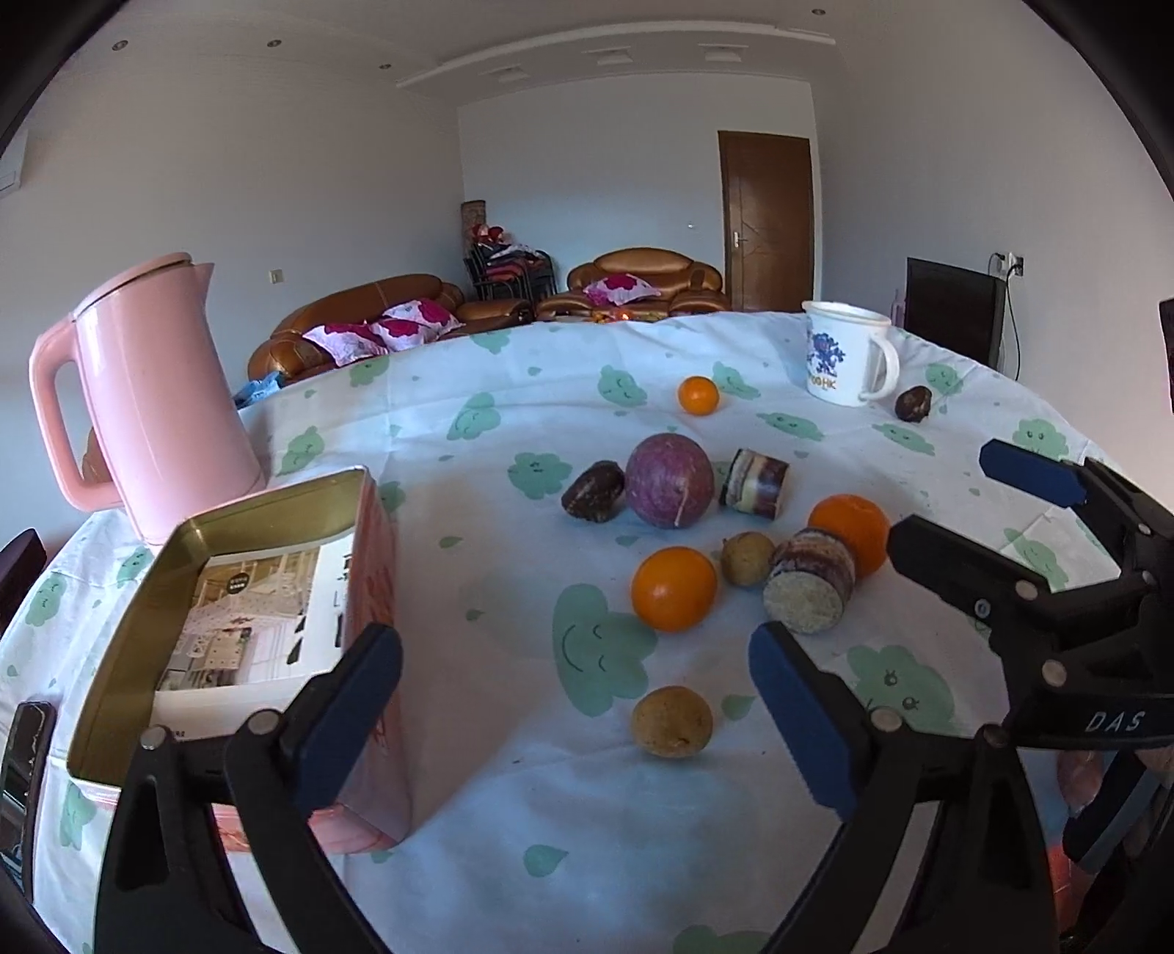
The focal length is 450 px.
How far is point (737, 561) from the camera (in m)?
0.197
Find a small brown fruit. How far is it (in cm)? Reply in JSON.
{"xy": [670, 720], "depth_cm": 13.0}
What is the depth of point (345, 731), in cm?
7.2
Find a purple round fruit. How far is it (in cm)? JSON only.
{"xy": [670, 472], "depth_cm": 21.9}
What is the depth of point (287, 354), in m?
2.001
